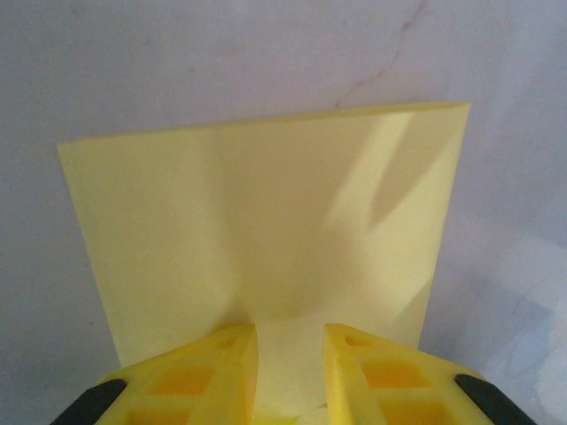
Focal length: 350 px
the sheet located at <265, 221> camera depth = 0.085m
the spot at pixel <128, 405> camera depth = 0.056m
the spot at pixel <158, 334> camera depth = 0.080m
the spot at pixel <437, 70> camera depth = 0.097m
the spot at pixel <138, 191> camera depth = 0.067m
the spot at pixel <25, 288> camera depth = 0.063m
